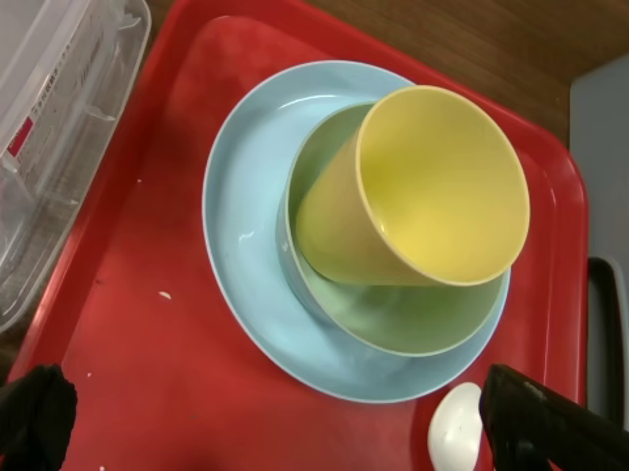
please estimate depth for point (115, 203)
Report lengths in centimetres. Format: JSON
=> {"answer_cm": 19.1}
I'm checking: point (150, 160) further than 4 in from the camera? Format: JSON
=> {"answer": true}
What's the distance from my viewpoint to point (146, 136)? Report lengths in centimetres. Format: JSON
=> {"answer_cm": 20.6}
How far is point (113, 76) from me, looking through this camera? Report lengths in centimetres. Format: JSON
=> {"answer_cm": 20.4}
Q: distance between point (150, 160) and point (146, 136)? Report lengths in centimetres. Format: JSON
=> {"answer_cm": 1.2}
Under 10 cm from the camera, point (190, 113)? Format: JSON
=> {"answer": false}
